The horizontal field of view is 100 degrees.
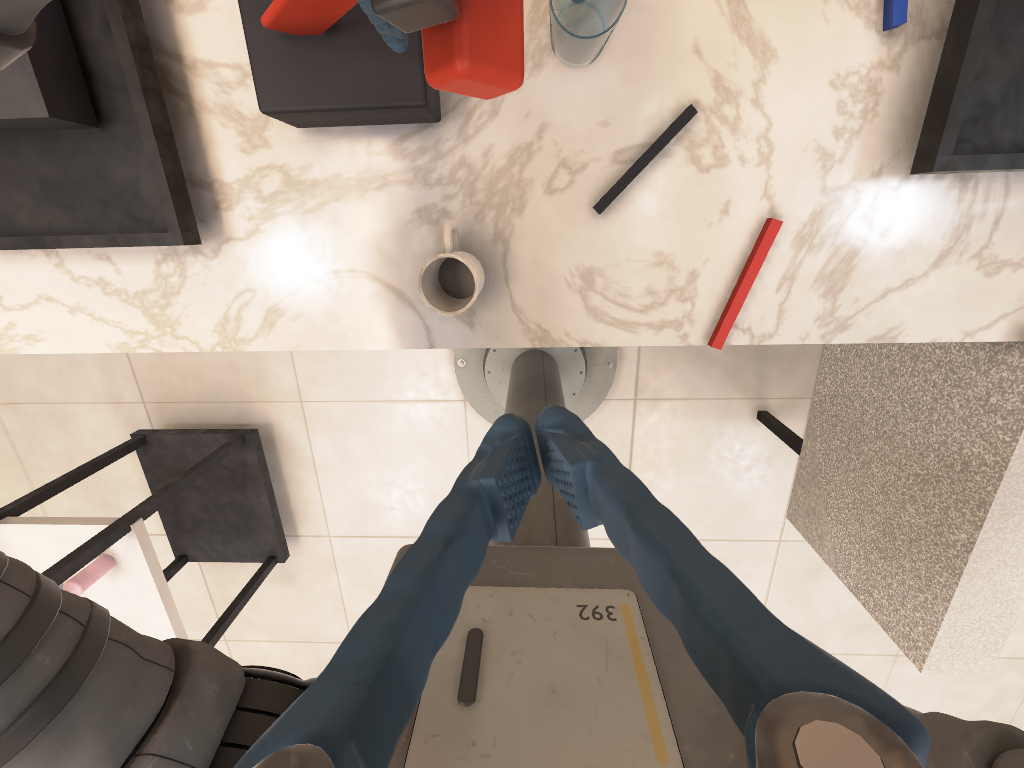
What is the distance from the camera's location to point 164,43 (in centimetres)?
50.6

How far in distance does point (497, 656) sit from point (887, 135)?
697 millimetres

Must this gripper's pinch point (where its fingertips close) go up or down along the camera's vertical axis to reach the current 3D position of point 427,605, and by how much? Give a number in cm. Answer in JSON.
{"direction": "down", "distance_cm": 2.8}

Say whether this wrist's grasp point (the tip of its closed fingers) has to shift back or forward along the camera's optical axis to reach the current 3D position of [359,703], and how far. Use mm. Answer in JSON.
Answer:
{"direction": "back", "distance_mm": 96}

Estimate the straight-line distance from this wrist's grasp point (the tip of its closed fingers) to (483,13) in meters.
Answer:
0.232

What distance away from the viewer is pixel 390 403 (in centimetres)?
156.4

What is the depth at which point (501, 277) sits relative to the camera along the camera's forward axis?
0.580 m

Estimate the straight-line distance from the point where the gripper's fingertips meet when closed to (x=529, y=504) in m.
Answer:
0.440

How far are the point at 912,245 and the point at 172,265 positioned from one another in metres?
0.970

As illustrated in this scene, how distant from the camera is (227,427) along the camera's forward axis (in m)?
1.629

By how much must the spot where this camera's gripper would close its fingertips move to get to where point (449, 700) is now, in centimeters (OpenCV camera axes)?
(-5.6, 20.9, 14.4)

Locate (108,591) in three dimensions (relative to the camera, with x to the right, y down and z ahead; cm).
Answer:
(-107.4, 55.2, 115.3)

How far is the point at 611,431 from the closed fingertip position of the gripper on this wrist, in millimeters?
1439

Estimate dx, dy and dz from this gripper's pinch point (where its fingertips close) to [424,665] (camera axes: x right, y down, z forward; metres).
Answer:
(-0.030, 0.040, -0.076)

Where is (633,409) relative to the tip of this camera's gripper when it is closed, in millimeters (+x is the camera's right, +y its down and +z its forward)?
(418, 66, 1355)

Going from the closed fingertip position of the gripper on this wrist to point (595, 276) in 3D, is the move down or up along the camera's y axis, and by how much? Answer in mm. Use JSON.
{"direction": "up", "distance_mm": 167}

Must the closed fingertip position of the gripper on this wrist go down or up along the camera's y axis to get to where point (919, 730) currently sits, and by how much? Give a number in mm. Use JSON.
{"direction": "down", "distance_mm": 21}

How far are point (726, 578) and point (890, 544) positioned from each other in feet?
3.290

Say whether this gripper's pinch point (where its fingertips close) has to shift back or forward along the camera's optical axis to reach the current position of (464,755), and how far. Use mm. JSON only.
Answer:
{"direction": "forward", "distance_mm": 111}

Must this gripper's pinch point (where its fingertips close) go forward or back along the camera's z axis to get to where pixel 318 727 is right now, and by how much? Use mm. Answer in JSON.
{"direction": "back", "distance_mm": 101}
